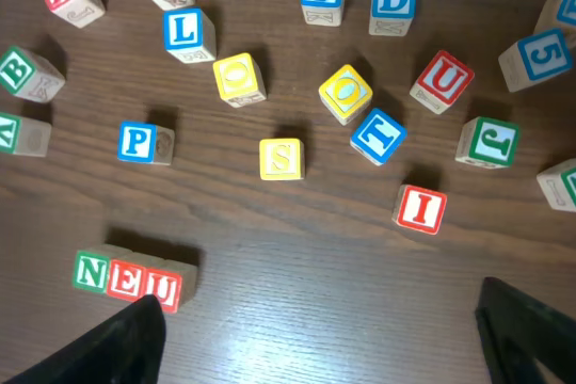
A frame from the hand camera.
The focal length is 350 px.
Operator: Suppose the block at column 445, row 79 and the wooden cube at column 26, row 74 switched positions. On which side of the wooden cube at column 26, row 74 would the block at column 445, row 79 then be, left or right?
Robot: left
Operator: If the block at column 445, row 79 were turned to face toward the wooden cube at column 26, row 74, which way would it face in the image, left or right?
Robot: left
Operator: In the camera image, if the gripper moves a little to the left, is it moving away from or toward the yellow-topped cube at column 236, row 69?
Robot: toward
